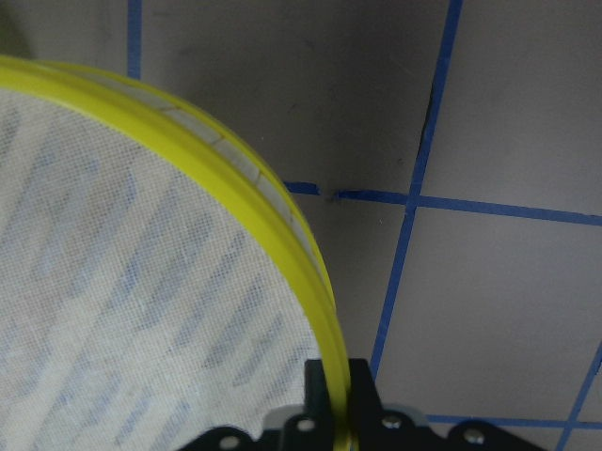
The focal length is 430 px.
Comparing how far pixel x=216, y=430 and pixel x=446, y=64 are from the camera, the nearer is pixel x=216, y=430.
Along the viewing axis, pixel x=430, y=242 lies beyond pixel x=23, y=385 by 0.213m.
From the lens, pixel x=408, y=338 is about 0.429m away.
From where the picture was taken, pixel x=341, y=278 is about 0.401m away.
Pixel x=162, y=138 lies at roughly 0.108m from the camera.
